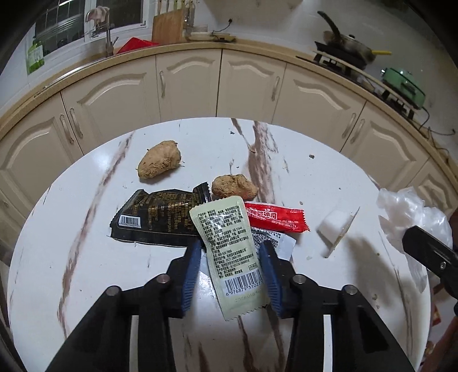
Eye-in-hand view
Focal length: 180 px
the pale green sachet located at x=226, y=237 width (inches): 1.3
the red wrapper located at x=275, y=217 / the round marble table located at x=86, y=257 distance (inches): 6.5
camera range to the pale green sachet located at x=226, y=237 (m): 0.118
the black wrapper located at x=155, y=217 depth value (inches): 5.3
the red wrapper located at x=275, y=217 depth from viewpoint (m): 0.136
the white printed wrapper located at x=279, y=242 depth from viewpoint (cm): 13.1
